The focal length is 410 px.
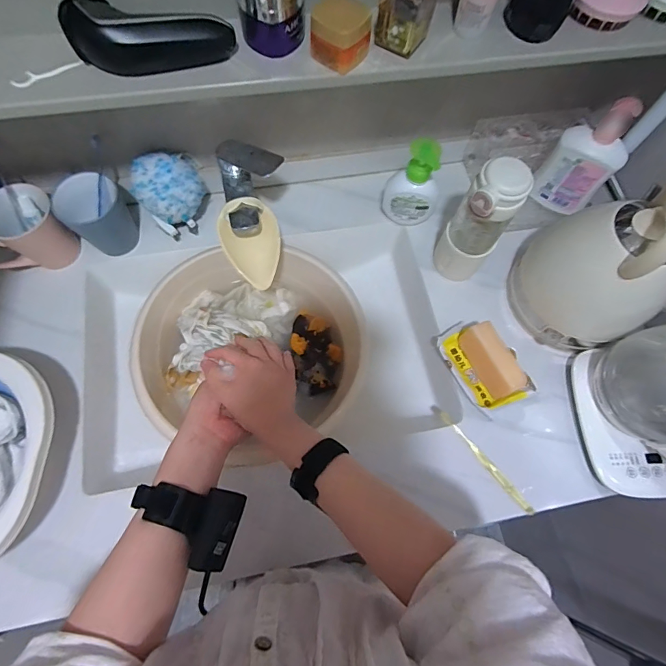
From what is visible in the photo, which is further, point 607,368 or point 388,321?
point 388,321

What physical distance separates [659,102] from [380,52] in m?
0.398

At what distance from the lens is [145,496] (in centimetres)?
40.1

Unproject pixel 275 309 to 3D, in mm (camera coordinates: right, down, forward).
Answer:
(-102, -42, 716)

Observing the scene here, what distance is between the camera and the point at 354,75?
43.5 cm

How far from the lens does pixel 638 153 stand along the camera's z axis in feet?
1.996

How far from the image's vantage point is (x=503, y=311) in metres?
0.660

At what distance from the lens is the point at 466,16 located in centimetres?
43.9

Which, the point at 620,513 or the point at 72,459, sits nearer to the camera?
the point at 72,459

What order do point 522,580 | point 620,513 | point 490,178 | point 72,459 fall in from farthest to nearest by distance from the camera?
point 620,513 → point 72,459 → point 490,178 → point 522,580

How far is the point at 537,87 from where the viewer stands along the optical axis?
683 mm

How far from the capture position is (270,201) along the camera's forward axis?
27.69 inches

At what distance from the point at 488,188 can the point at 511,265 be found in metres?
0.239

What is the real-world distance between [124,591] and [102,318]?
45.0 centimetres

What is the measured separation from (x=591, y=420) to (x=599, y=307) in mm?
163

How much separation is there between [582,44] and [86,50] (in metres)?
0.526

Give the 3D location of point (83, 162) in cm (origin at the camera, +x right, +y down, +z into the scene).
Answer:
(-38.1, -26.1, 62.2)

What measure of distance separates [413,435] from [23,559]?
52.9 centimetres

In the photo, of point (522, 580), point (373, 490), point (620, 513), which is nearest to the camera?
point (522, 580)

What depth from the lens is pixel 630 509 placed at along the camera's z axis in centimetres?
87.8

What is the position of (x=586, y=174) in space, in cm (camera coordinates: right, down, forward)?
(38.5, -24.0, 61.7)

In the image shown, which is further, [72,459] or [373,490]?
[72,459]

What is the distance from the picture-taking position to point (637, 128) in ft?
1.896
